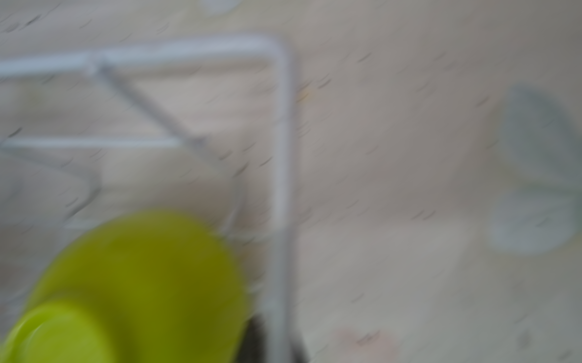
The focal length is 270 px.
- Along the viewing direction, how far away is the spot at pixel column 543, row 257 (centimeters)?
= 15.2
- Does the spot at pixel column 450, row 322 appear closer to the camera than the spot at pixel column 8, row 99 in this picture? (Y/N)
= Y
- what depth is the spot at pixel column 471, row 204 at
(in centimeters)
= 15.7
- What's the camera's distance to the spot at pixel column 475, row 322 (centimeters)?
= 15.4
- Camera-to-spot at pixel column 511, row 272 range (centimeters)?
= 15.3
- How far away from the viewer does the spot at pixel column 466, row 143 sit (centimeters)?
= 15.9
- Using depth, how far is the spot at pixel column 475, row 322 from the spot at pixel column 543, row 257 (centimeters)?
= 4.6
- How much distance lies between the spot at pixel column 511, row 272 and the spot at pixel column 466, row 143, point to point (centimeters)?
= 6.7
